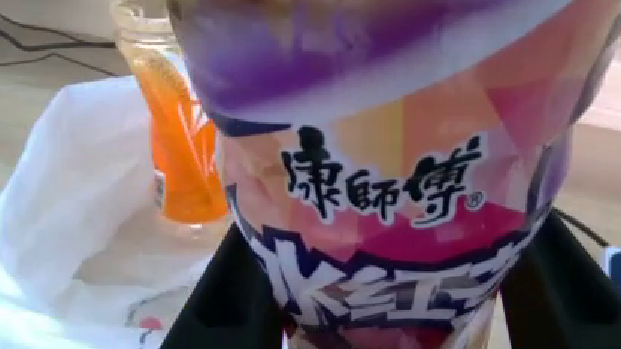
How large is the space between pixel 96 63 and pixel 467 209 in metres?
0.674

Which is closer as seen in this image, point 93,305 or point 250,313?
point 250,313

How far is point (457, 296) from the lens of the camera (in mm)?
78

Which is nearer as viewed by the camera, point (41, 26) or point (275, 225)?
point (275, 225)

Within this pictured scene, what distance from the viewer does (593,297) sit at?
3.14 inches

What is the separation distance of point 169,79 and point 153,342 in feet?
0.504

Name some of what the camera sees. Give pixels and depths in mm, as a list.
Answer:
- bottle [387,212]: 66 mm

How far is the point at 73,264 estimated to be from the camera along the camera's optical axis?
325mm

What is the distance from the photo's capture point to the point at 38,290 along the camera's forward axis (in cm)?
26.8

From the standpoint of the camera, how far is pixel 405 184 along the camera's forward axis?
0.063 m

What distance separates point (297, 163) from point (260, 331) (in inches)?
1.34

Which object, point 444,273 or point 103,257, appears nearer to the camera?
point 444,273

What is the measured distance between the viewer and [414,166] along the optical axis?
6.1cm

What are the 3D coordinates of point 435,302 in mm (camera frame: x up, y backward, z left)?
(-21, -78, -21)

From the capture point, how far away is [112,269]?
1.154 ft

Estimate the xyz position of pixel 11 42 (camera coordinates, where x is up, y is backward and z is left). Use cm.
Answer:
(17.6, -70.1, 39.9)

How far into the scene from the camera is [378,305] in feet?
0.258
